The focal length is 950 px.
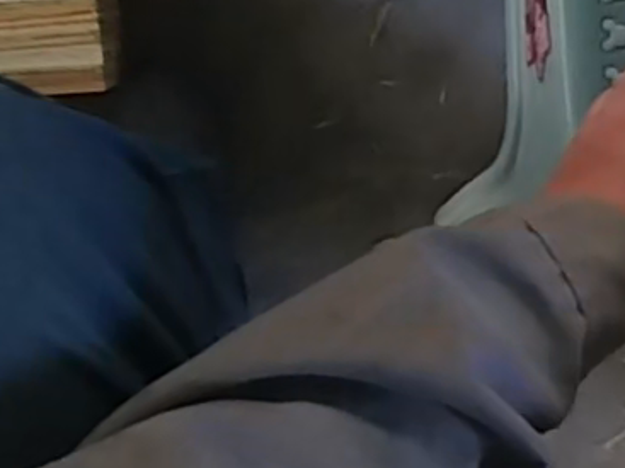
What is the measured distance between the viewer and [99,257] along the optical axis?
0.305 m

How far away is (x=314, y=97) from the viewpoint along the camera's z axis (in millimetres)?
808

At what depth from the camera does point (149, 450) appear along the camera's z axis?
0.256 meters

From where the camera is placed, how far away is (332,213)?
2.587 feet

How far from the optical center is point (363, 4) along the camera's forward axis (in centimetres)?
80.2

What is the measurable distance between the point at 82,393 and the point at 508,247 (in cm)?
16.2

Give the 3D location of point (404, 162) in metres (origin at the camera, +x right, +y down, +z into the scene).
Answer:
(0.075, -0.060, 0.794)

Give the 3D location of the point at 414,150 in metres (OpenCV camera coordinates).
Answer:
(0.084, -0.069, 0.791)

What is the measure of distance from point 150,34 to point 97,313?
52.6cm

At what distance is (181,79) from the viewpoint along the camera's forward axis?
79.2 cm

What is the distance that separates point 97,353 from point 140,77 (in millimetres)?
513

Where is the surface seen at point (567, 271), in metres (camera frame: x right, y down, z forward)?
(0.094, 0.014, 0.358)

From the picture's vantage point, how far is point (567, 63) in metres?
0.485

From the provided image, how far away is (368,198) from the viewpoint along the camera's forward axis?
78.9 centimetres

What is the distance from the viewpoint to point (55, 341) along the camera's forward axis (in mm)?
291

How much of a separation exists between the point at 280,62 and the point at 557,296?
49.7 cm

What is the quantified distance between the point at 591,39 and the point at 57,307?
313mm
